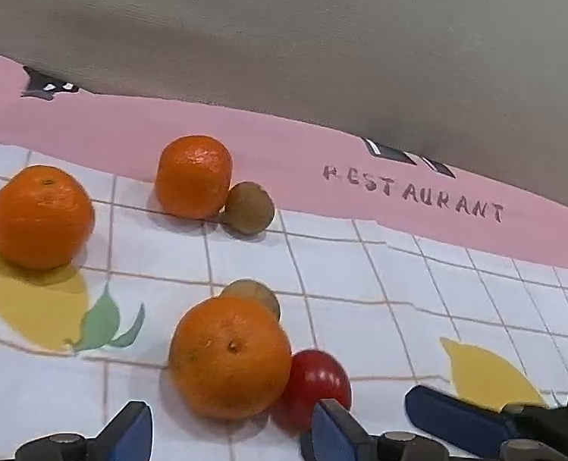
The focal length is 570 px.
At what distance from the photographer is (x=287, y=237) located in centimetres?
32.0

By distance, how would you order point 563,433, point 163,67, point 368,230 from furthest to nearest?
1. point 163,67
2. point 368,230
3. point 563,433

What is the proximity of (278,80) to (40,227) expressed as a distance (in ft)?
0.835

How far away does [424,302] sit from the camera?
322mm

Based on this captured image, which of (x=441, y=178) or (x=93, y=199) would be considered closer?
(x=93, y=199)

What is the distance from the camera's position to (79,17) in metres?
0.365

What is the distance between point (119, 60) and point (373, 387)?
0.287 meters

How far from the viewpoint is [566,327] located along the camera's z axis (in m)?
0.377

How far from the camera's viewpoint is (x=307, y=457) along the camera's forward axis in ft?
0.716

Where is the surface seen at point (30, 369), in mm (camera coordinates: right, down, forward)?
(-97, 53, 196)

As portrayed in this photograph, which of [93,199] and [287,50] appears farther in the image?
[287,50]

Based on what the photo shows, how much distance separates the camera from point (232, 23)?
396mm

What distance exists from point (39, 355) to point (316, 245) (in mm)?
171

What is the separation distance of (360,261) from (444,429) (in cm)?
14.3

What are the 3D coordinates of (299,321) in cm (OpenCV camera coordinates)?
(0.8, 4.4, 27.4)

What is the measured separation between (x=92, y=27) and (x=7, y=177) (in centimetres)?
16.3

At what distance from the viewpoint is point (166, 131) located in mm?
341

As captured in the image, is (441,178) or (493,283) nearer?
(493,283)

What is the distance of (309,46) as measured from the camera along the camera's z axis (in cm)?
41.9

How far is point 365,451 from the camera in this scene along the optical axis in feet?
0.342

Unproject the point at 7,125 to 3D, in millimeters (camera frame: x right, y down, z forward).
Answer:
(-150, -60, 281)

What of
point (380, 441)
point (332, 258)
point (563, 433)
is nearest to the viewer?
point (380, 441)

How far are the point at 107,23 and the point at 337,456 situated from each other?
1.160ft
